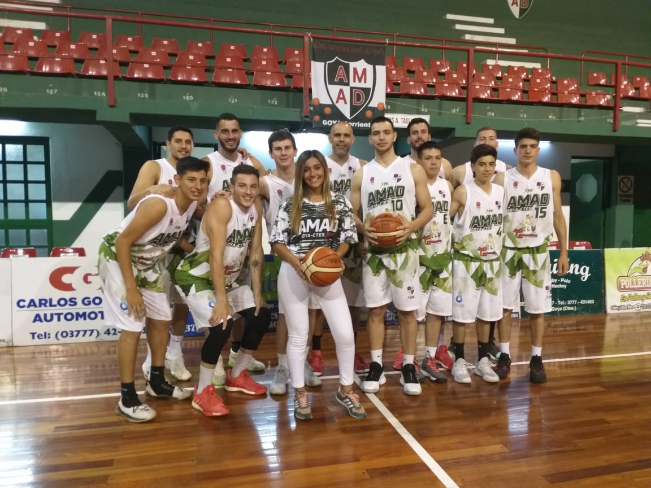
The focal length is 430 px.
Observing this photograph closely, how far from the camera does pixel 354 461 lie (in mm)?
2186

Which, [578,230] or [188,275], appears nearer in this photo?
[188,275]

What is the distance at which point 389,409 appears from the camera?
279 centimetres

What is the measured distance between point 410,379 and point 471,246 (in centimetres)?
109

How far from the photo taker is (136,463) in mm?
2180

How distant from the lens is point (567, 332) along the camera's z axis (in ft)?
15.7

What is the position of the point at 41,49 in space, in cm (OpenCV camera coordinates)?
(-442, -302, 662)

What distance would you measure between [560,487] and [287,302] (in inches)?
64.6

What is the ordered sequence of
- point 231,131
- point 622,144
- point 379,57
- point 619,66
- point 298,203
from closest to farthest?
point 298,203
point 231,131
point 379,57
point 619,66
point 622,144

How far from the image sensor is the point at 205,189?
2.63m

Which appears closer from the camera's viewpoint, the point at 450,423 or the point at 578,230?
the point at 450,423

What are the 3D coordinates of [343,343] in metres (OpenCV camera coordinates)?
(0.11, 0.60, 2.57)

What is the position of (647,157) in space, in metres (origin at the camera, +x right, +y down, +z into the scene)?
(6.70, -1.81, 8.85)

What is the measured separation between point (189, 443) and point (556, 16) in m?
11.8

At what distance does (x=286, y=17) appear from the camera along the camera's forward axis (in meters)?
8.71

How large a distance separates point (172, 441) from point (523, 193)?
2963 mm

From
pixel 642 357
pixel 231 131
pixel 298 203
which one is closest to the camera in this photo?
pixel 298 203

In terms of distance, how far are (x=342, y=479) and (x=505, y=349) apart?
2007 mm

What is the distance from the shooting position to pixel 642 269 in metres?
5.78

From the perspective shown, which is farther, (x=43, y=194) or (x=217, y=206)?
(x=43, y=194)

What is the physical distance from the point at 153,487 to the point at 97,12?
8.59 m

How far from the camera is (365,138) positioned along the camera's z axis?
26.6ft

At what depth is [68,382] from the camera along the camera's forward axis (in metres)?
3.33
